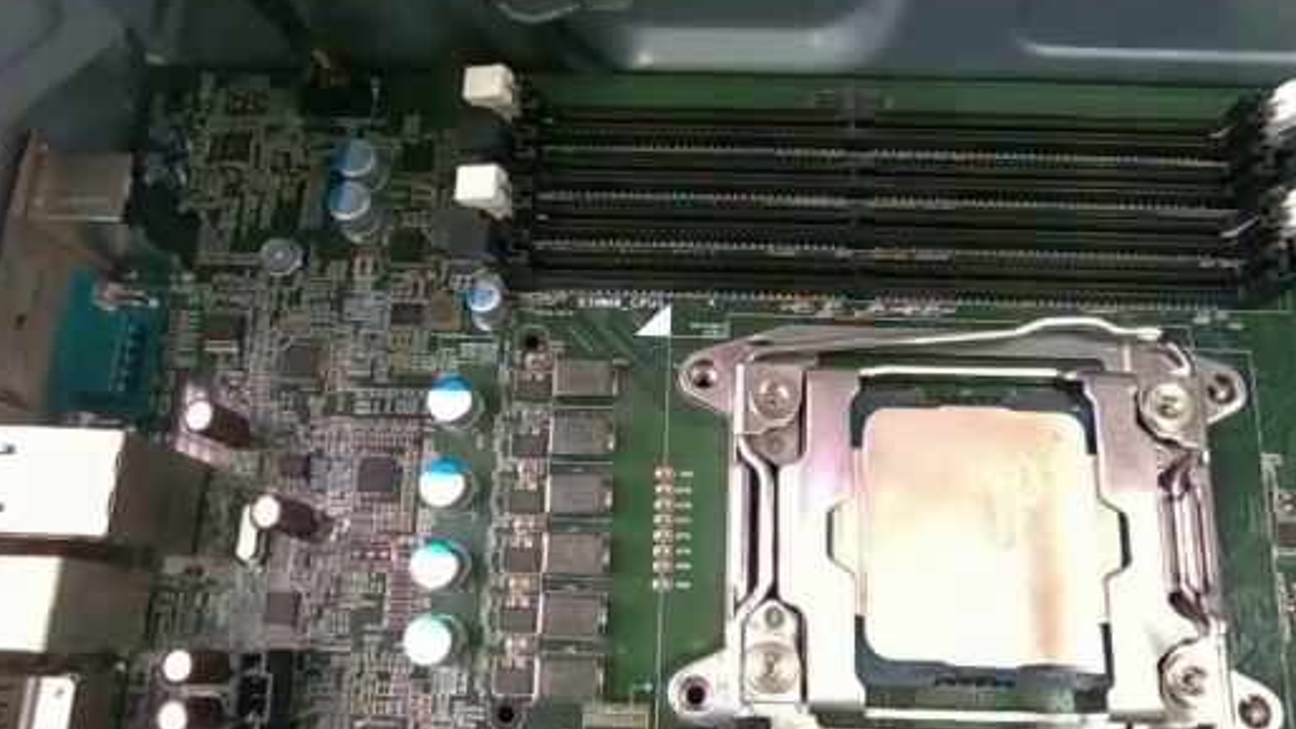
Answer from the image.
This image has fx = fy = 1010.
| the cpu grip opening (millimetres) | 45 |
